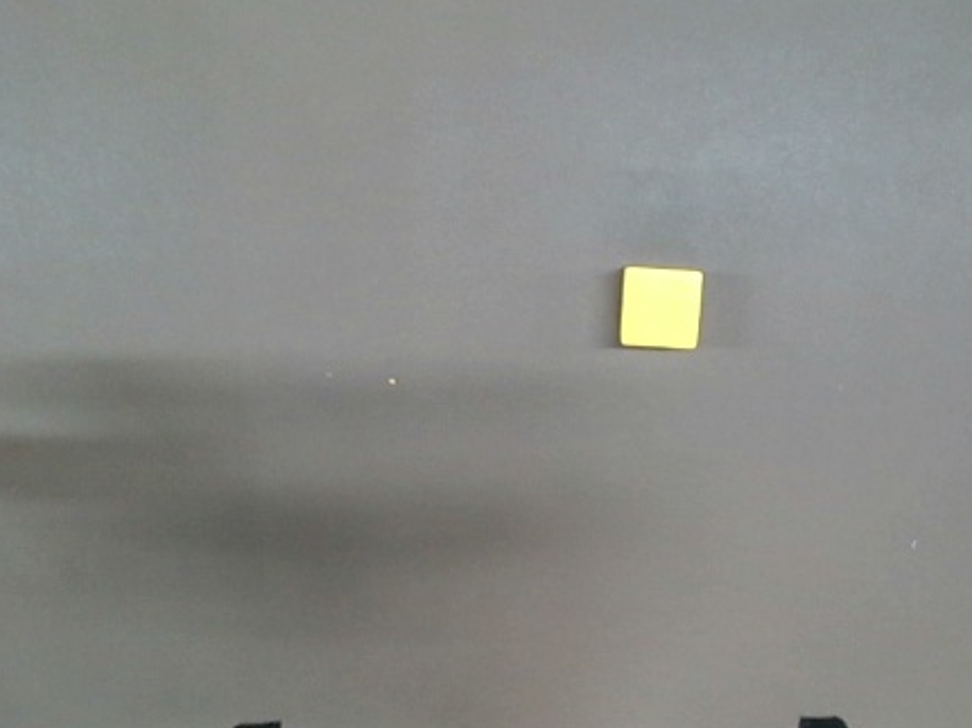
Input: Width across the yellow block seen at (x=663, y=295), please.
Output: Around 50 millimetres across.
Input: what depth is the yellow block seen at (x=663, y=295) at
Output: It's about 558 millimetres away.
